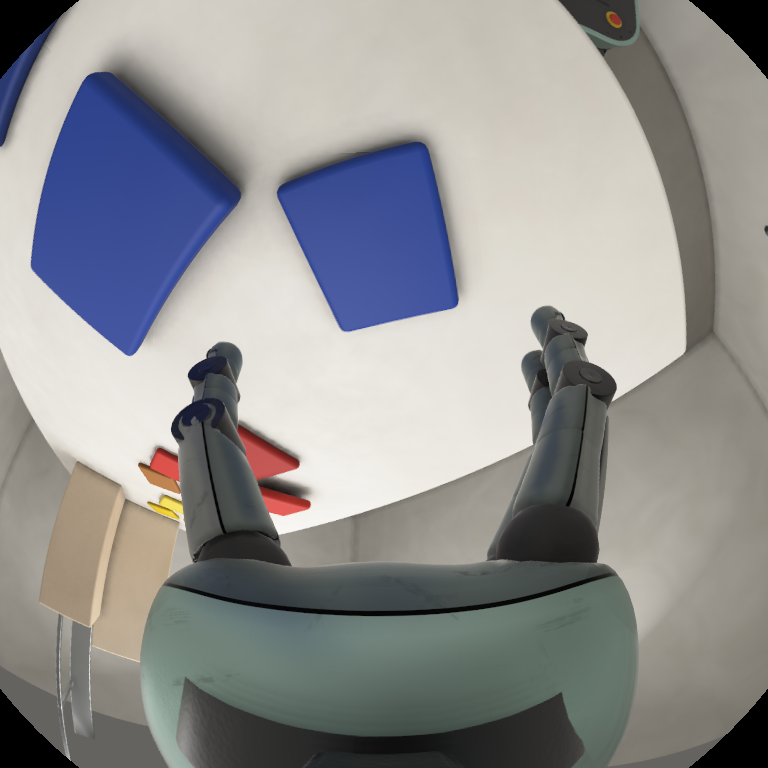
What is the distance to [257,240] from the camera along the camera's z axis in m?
0.187

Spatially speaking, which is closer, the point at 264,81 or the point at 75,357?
the point at 264,81

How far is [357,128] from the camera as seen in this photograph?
0.132 meters

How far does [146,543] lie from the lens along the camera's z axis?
81.9 centimetres

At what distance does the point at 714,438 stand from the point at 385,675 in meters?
2.102

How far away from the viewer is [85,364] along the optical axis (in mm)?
272

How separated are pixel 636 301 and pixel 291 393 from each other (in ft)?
1.264

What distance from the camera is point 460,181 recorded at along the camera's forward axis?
15.8cm

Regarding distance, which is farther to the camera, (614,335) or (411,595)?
(614,335)

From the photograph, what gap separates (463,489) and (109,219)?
2461 millimetres

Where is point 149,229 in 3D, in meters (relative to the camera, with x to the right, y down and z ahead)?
(-0.163, -0.107, 0.139)

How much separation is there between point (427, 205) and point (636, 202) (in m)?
0.181

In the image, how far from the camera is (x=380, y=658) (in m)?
0.020

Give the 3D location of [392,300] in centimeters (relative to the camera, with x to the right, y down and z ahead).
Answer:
(0.6, -6.2, 21.5)

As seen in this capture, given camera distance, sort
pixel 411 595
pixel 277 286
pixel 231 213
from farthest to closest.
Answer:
pixel 277 286 > pixel 231 213 > pixel 411 595

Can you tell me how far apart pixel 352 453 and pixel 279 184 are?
353 mm

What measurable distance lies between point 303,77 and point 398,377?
27.1cm

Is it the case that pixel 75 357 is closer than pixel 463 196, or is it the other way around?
pixel 463 196

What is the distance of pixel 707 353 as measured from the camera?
1065 millimetres

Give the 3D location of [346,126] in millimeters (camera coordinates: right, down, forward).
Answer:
(-23, -156, 130)

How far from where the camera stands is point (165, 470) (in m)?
0.485

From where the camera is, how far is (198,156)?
0.121 metres

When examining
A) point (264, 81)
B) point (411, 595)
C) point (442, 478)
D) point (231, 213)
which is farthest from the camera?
point (442, 478)
